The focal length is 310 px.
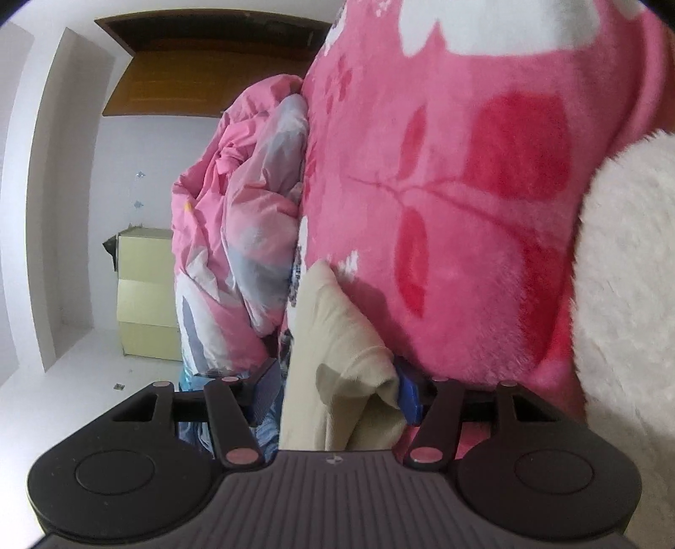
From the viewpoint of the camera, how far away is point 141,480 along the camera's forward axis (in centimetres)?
4.2

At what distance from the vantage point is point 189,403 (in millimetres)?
80

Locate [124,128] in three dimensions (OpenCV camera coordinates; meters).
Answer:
(-1.852, -1.424, 2.047)

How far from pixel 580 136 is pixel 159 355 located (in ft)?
9.512

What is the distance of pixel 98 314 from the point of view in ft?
8.289

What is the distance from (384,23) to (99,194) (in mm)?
3015

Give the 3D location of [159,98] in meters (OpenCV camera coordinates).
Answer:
(-1.368, -1.496, 1.843)

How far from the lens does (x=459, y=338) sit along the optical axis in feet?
0.390

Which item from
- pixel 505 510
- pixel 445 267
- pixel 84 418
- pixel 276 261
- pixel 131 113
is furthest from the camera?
pixel 131 113

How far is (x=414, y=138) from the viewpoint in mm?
157

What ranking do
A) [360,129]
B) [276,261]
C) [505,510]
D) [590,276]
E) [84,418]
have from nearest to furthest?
[505,510] → [590,276] → [360,129] → [276,261] → [84,418]

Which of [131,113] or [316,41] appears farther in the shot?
[316,41]

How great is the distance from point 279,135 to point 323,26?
164.1cm

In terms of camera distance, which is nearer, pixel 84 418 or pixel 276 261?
pixel 276 261

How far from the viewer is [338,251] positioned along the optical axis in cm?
31.1

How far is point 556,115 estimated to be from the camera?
0.080 metres

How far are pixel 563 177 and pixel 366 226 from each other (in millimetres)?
162

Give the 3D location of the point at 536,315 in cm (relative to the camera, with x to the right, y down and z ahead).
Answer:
(7.4, 0.9, 9.8)

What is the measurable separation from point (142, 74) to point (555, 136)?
117.51 inches

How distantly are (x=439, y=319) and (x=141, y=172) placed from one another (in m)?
2.949

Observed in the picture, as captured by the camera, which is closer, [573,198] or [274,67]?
[573,198]

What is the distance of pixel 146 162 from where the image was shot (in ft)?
7.331

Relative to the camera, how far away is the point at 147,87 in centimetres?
181.4
